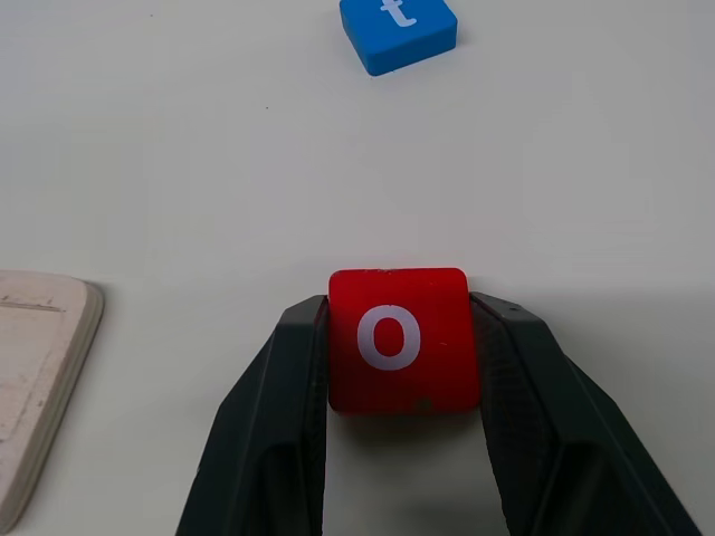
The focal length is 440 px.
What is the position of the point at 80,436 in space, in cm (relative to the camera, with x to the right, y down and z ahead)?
(-6.7, 4.1, 10.7)

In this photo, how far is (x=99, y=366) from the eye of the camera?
115mm

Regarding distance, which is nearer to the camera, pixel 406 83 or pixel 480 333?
pixel 480 333

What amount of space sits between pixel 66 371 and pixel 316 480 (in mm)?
80

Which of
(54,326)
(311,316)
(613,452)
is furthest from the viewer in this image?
(54,326)

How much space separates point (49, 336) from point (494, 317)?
0.11 meters

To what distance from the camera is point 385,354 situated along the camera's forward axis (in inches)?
3.56

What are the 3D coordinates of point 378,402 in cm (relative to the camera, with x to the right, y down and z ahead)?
(0.5, 2.7, 8.8)

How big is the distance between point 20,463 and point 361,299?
0.285ft

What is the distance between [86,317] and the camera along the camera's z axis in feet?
0.38

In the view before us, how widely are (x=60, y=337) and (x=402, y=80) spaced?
0.13 metres

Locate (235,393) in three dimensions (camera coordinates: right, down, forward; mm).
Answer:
(-18, 19, 66)

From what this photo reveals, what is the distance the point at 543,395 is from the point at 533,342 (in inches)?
0.44

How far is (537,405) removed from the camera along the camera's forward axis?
6.2 cm

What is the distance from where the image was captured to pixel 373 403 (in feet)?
0.29

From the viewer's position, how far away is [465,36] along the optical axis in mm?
151

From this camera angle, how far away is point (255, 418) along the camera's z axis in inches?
2.40

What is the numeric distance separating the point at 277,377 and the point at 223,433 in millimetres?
11

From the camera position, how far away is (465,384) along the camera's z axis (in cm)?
8.8

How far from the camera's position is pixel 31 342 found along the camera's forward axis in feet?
0.38

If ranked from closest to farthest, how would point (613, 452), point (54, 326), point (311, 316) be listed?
1. point (613, 452)
2. point (311, 316)
3. point (54, 326)

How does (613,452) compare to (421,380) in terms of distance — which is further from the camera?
(421,380)

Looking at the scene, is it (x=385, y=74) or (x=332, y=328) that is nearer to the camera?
(x=332, y=328)
